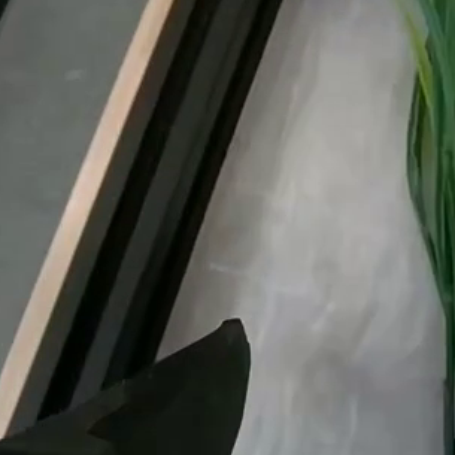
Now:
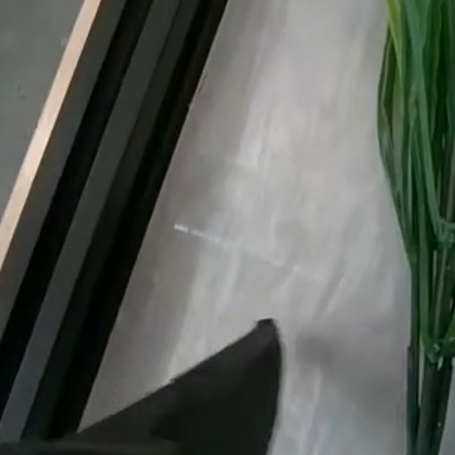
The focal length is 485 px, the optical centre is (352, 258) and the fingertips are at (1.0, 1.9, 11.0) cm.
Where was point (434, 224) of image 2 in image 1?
out of view
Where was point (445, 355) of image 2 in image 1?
out of view
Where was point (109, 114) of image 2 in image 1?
[158, 161]
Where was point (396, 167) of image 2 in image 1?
[428, 212]
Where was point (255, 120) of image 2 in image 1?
[290, 167]
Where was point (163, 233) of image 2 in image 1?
[201, 276]
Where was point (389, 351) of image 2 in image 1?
[422, 380]
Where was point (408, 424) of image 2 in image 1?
[445, 453]
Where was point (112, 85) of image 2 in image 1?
[160, 133]
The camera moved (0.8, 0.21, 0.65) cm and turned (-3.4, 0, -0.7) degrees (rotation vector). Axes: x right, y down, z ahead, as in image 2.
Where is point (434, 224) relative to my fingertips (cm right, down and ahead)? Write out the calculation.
Same point in image 1: out of view, so can't triangulate
Depth by eye ≈ 9.2 cm
Right of the camera = (x - centre x) · depth / focal length = (434 - 352) · 9.2 / 485 = 1.6 cm
Down from the camera = (y - centre y) · depth / focal length = (224 - 258) · 9.2 / 485 = -0.6 cm
From the fingertips = (right, down, depth) - fingertips = (1.6, -0.6, 9.2) - (1.0, 1.9, 11.0) = (0.6, -2.5, -1.8) cm
Between the fingers? no
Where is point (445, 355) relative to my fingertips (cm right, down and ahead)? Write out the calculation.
Same point in image 1: out of view, so can't triangulate
Depth by eye ≈ 9.4 cm
Right of the camera = (x - centre x) · depth / focal length = (445 - 352) · 9.4 / 485 = 1.8 cm
Down from the camera = (y - centre y) · depth / focal length = (355 - 258) · 9.4 / 485 = 1.9 cm
From the fingertips = (right, down, depth) - fingertips = (1.8, 1.9, 9.4) - (1.0, 1.9, 11.0) = (0.8, 0.0, -1.6) cm
Between the fingers? yes
